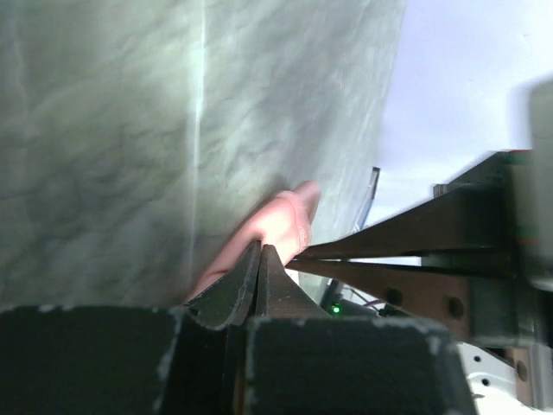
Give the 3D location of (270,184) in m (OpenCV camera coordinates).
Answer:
(-0.002, -0.012, 0.160)

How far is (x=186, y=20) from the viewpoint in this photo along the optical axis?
0.261 feet

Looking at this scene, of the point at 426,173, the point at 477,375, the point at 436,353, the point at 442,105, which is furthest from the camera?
the point at 426,173

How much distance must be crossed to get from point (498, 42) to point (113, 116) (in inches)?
19.69

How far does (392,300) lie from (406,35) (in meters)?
0.44

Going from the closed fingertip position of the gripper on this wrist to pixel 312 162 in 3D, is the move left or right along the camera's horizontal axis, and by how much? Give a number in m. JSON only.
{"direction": "right", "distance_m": 0.029}

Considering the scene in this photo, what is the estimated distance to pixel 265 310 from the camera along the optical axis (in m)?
0.08

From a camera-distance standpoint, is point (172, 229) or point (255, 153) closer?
point (172, 229)

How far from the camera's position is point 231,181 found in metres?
0.12

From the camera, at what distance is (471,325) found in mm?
101

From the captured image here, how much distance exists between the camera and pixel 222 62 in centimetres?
9.8

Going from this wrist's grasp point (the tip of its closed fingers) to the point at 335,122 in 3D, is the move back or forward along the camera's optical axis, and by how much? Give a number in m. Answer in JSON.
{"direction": "forward", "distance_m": 0.091}

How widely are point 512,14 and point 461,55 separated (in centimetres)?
6.4

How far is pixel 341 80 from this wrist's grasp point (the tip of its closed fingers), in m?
0.14

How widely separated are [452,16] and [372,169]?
0.842 feet

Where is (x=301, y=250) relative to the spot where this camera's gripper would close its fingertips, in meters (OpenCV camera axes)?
(0.020, 0.003, 0.024)

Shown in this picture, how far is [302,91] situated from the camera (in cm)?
16.3

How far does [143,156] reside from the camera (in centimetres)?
7.9

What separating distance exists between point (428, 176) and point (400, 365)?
0.61 m

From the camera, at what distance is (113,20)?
6.2 centimetres

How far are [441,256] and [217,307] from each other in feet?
0.29

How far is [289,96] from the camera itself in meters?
0.15

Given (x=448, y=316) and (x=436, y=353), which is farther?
(x=448, y=316)

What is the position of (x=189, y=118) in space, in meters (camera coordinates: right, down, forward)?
(-0.023, -0.025, 0.091)

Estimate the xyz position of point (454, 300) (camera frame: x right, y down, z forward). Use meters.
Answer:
(0.059, 0.030, 0.110)

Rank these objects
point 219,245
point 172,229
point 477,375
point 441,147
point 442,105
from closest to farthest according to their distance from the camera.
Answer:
point 172,229, point 219,245, point 477,375, point 442,105, point 441,147
